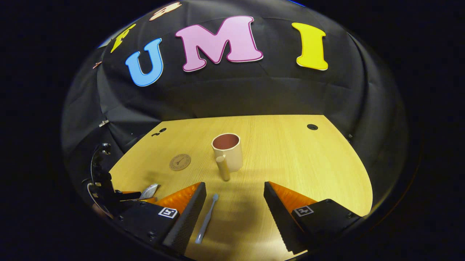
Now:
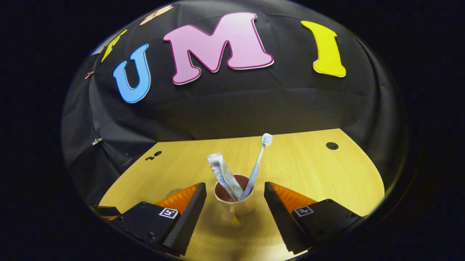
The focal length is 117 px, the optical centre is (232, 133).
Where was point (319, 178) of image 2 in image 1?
[294, 147]
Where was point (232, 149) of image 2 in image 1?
[227, 125]
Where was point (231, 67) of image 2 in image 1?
[230, 60]
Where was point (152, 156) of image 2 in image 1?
[158, 132]
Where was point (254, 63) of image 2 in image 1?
[247, 57]
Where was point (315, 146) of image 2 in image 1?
[297, 126]
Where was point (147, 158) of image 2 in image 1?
[153, 134]
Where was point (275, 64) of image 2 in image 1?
[264, 58]
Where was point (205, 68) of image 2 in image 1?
[210, 60]
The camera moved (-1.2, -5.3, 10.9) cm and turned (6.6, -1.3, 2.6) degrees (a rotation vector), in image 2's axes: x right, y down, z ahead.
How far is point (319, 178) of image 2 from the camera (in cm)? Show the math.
In image 1: (294, 147)
Lens distortion: too large to triangulate
Depth ≈ 22.3 cm
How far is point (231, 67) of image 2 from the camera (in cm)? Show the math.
In image 1: (230, 60)
Lens distortion: too large to triangulate
Depth ≈ 31.7 cm
